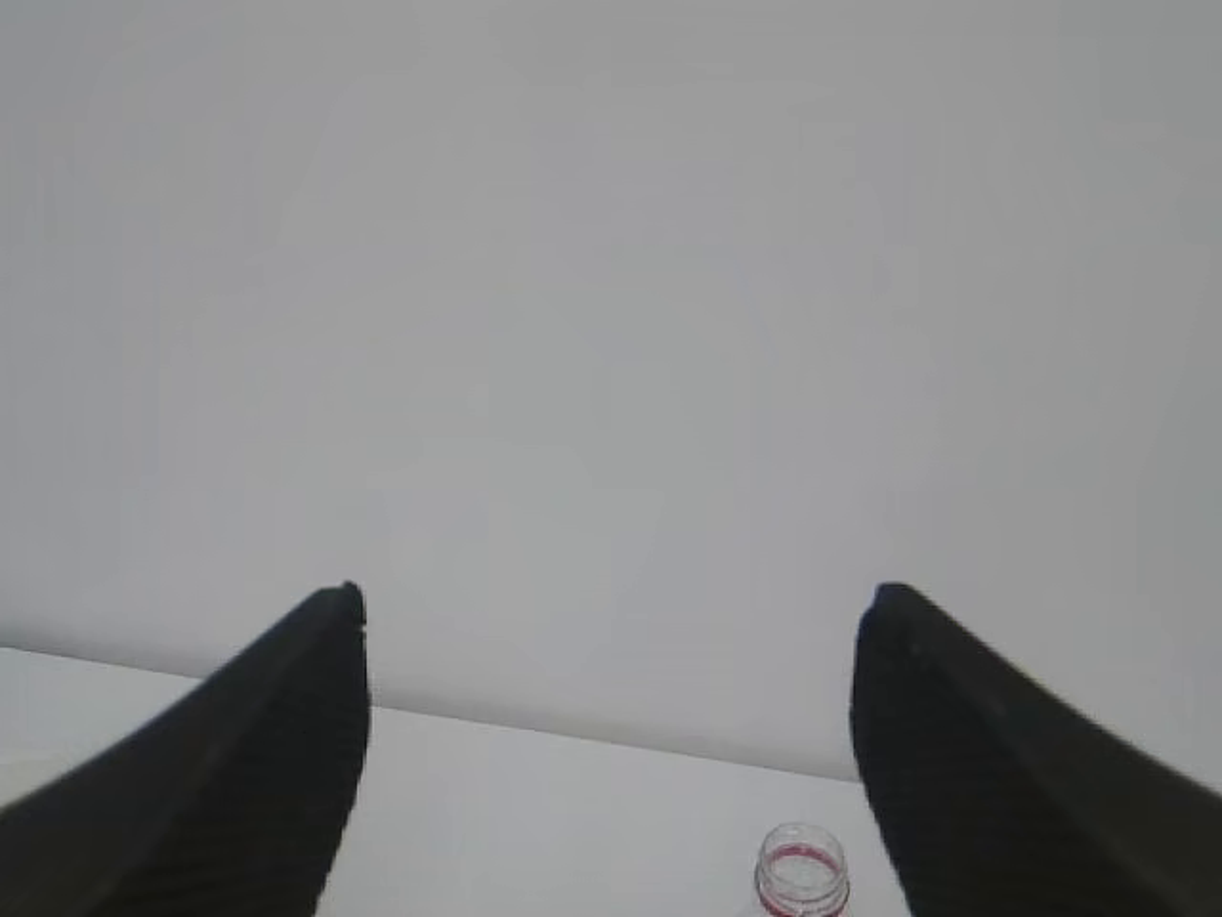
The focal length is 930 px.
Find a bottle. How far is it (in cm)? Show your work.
Location: (802, 875)
Opposite edges: (755, 869), (846, 869)
Apparent span = 846 − 755 = 91 px
Physical span ≈ 3.1 cm
Distance from the camera = focal length × physical span / apparent span = 930 × 3.1 / 91 = 31.7 cm
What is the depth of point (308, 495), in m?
0.665
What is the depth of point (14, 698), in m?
0.736
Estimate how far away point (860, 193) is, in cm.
50.3
